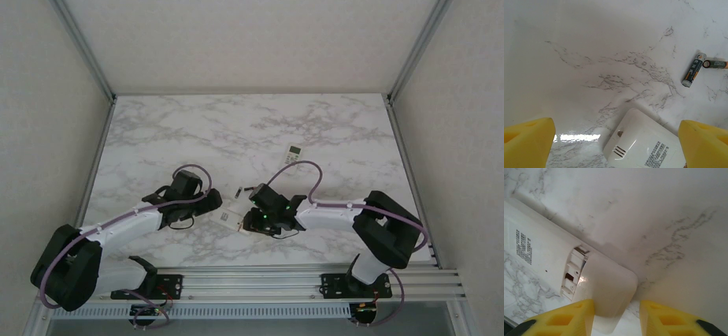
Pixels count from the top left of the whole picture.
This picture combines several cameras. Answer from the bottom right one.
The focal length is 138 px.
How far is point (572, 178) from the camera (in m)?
0.095
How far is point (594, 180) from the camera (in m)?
0.087
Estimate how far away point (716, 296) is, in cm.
7.2
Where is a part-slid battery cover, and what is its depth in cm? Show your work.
Location: (609, 290)
Edge pixels: (578, 280), (626, 307)
Size in the image = √((626 - 578)² + (307 - 280)²) = 55 px
Actual size ≈ 3.6 cm
Depth = focal length · actual size / size in the image = 138 · 3.6 / 55 = 9.0 cm
